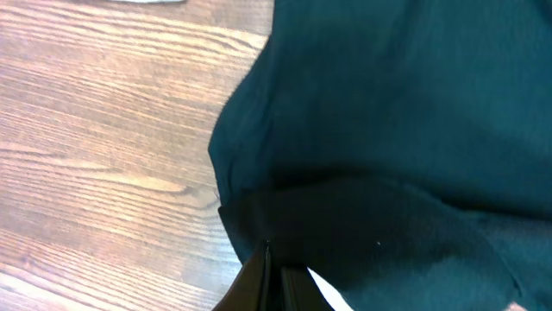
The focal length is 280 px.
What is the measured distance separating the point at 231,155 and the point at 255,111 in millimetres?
50

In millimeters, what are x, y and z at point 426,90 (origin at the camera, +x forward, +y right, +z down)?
(240, 129, -57)

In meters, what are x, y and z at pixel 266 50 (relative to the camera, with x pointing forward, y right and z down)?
(0.254, -0.010, -0.096)

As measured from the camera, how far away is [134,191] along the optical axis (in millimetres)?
312

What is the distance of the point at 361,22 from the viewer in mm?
235

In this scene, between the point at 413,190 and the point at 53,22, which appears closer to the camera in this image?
the point at 413,190

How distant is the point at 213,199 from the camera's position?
11.69 inches

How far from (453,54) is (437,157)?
87mm

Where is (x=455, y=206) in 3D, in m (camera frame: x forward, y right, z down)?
(0.257, 0.165, 0.047)

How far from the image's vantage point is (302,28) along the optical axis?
0.798ft

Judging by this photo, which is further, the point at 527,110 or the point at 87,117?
the point at 87,117

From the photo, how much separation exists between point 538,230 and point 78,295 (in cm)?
51.5

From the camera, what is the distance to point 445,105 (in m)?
0.240

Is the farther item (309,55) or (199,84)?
(199,84)

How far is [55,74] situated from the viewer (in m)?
0.297

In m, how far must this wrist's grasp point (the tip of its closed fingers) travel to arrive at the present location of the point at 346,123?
0.184

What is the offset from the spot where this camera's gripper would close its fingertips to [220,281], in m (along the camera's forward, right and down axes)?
(0.223, -0.064, 0.109)

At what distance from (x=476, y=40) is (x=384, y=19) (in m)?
0.075

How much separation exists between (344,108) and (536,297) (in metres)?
0.243

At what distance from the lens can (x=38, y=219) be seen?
346mm

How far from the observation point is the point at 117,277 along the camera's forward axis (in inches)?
13.54

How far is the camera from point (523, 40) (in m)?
0.219

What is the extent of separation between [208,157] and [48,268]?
279 millimetres

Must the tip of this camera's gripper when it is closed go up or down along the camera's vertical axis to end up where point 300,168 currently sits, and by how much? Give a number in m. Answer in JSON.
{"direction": "up", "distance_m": 0.021}

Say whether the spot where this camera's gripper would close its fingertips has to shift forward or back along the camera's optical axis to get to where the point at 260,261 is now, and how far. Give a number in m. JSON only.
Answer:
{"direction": "back", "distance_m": 0.019}
